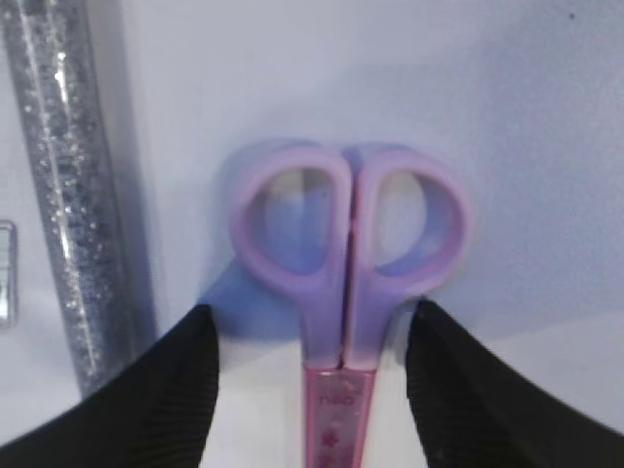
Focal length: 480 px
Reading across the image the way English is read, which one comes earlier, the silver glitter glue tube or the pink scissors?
the silver glitter glue tube

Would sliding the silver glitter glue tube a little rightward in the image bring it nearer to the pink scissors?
yes

